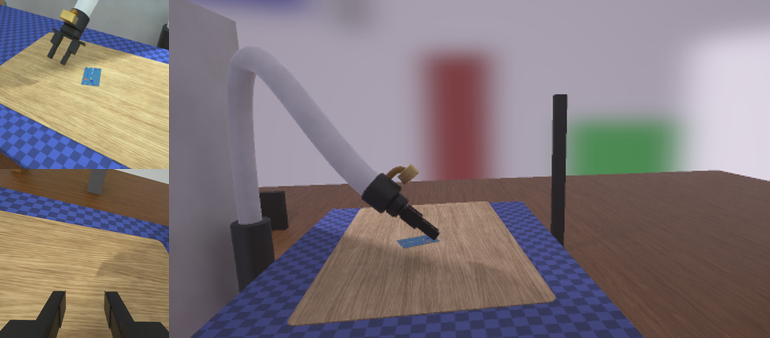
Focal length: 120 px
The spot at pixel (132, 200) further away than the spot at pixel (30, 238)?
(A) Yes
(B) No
A
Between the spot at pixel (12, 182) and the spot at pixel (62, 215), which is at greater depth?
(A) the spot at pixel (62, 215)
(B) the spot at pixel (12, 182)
B
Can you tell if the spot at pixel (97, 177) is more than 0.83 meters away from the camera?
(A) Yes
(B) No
A
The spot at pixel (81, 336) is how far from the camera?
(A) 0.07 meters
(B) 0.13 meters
B
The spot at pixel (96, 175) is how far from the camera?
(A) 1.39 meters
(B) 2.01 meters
B
